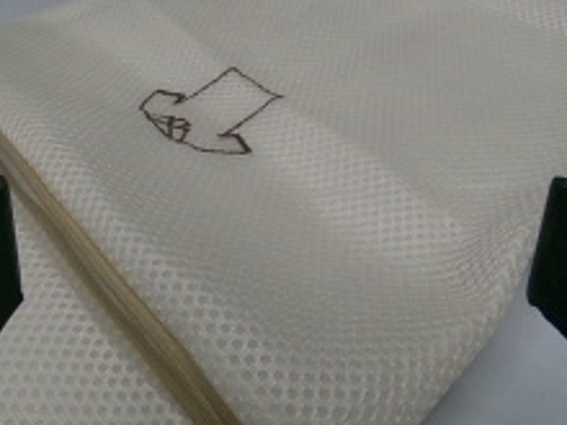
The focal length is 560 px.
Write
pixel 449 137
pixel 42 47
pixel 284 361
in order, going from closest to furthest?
pixel 284 361 < pixel 449 137 < pixel 42 47

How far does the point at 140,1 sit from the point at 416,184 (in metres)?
0.197

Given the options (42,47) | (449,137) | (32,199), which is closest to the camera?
(32,199)

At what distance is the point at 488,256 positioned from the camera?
194 mm

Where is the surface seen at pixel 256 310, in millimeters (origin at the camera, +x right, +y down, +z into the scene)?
(-8, 28, 166)

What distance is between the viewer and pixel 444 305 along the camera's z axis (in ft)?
0.597

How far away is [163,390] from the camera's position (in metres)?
0.158

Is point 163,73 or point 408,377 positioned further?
point 163,73

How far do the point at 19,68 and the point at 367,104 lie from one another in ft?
0.559

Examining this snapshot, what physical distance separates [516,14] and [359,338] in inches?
8.60

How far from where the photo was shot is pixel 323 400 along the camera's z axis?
0.149m

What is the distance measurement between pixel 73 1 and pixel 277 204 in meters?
0.202

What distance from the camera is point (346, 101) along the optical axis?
256 millimetres

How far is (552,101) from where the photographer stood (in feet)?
0.833

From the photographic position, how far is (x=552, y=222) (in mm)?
97

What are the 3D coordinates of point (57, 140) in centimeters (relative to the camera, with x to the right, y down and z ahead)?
(-8.8, -2.8, 20.9)

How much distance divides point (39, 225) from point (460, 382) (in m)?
0.146

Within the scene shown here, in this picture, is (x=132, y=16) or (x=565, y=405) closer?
(x=565, y=405)

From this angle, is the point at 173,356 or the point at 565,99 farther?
the point at 565,99

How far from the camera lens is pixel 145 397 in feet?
0.515

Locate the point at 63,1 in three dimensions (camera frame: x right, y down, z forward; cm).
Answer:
(-13.9, -13.3, 33.3)

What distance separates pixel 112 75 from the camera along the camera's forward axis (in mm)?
264

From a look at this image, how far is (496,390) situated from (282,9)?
226mm
